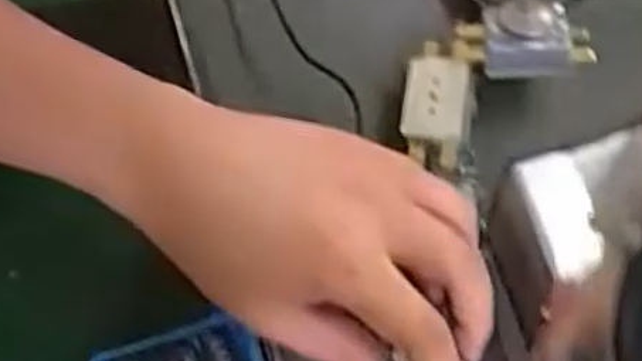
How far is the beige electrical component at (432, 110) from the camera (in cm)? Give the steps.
Opposite edges: (446, 53), (429, 170)
True span ≈ 5.4 cm
Apparent span = sqrt((446 - 429)^2 + (170 - 53)^2) = 118 px
Focal length ≈ 930 px
Distance from the camera = focal length * true span / apparent span = 930 * 5.4 / 118 = 42.6 cm
